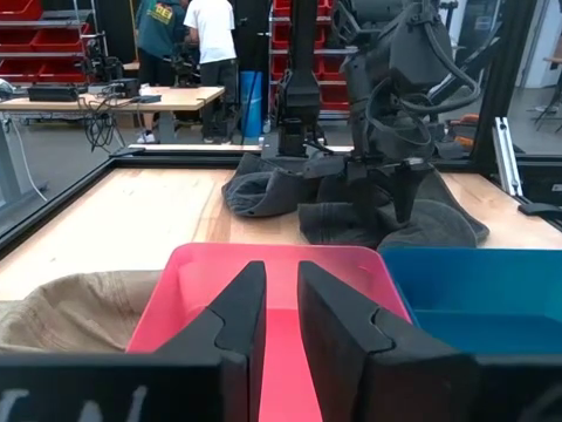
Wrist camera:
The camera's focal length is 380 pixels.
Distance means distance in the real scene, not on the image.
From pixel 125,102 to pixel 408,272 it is 2.148m.
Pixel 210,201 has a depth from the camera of 0.629m.
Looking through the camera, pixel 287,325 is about 0.351m away.
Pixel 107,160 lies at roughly 0.776m from the camera.
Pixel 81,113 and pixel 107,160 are 1.738m apart.
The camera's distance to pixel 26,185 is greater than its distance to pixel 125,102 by 0.997m.
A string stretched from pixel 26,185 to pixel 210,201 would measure 3.284m.
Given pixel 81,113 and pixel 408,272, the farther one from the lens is pixel 81,113.
